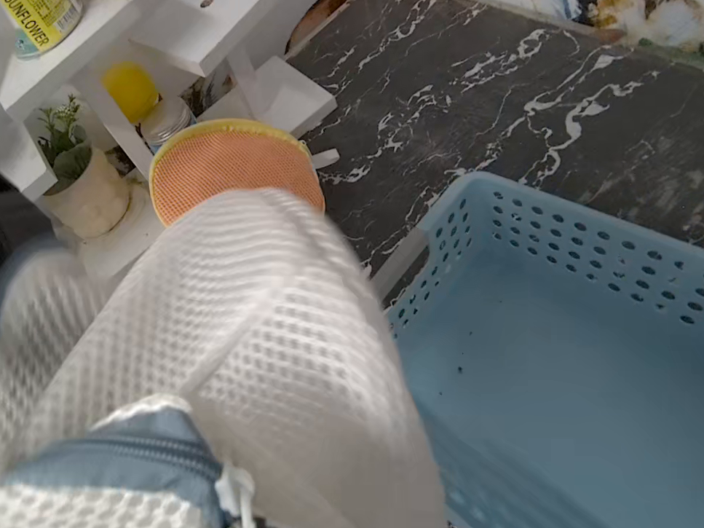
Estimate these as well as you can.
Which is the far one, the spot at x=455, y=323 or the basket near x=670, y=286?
Out of the spot at x=455, y=323 and the basket near x=670, y=286, the one further from the camera is the spot at x=455, y=323.
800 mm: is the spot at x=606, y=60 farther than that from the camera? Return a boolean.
False
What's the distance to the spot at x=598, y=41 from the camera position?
The spot at x=598, y=41 has a depth from the camera of 575 mm.
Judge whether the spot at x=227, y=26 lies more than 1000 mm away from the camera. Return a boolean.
False
